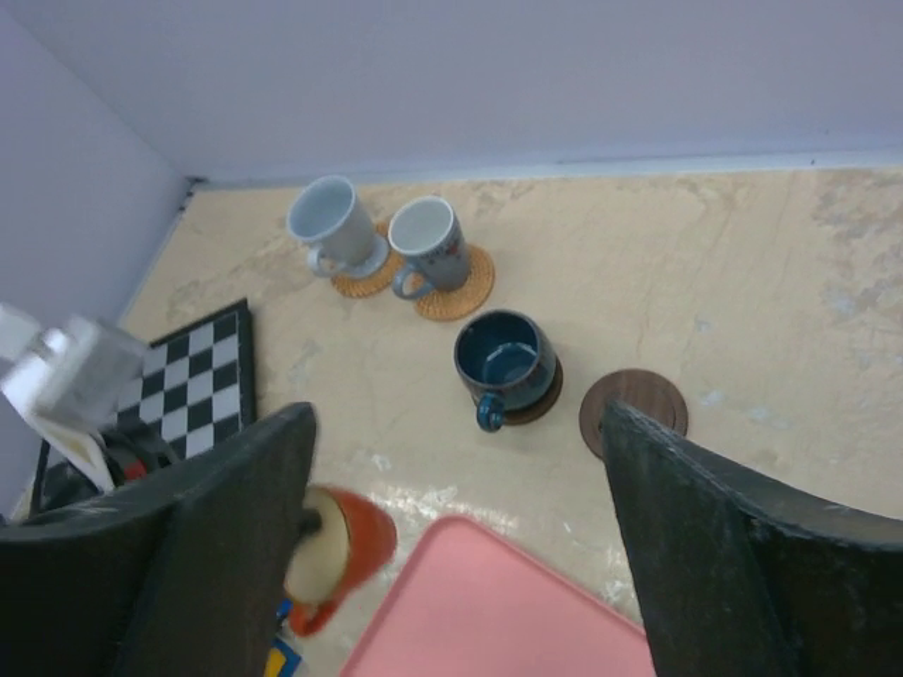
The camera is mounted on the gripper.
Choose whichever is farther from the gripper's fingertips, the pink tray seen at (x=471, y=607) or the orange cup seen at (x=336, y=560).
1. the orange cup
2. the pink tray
2.
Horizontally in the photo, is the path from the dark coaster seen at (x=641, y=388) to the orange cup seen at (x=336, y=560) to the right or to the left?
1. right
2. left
2.
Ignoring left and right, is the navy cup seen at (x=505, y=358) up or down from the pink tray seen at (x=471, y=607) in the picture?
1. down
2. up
2.
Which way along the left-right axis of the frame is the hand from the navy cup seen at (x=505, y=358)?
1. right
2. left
2.
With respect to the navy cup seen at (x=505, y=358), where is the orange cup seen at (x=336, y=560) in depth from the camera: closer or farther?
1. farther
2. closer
2.
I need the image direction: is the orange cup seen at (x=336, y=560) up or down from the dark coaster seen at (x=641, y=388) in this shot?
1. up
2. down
2.
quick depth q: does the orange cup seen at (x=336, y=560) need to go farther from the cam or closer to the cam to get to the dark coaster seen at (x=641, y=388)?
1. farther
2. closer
1.
